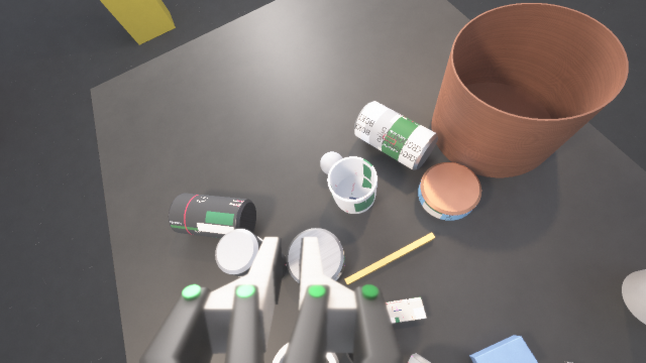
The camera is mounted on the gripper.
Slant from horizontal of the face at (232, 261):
0°
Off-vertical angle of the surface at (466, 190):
90°
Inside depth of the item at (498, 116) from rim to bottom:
149 mm
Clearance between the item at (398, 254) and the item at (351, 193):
78 mm
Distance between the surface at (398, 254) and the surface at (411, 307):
71 mm
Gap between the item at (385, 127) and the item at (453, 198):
14 mm
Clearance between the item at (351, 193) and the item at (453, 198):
65 mm
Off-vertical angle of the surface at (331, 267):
89°
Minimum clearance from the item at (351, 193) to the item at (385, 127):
44 mm
